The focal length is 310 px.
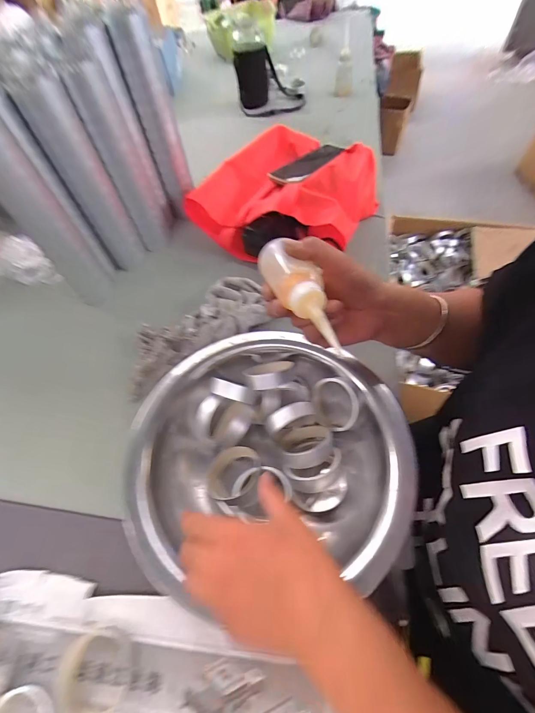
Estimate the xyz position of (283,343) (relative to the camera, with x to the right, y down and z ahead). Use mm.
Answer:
(21, -18, 424)

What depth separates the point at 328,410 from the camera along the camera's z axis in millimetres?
419

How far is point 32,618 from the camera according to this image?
1.082 feet

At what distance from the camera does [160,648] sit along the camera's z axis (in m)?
0.309

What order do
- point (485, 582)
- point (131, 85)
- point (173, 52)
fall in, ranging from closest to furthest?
point (485, 582), point (131, 85), point (173, 52)

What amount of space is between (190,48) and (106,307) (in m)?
1.145

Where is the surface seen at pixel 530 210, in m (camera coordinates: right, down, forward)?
(1.052, -0.586, 1.254)

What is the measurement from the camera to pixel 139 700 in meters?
0.290

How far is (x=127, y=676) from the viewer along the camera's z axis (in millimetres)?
300

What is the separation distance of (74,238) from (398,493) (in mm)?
585

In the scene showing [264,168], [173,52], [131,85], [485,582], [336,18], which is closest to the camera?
[485,582]

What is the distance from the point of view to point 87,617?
324 mm

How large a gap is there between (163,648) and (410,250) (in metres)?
1.066

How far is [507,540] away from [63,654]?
0.423m

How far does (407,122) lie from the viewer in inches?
57.08

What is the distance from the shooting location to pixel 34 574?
1.150ft

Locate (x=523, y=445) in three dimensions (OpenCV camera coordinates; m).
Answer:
(0.197, 0.069, 0.241)

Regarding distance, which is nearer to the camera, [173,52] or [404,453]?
[404,453]

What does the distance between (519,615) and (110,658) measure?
359mm

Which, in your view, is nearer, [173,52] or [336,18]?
[336,18]

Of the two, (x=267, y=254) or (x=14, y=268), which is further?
(x=14, y=268)

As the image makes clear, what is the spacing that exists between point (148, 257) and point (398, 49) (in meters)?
1.360

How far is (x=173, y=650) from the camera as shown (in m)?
0.307
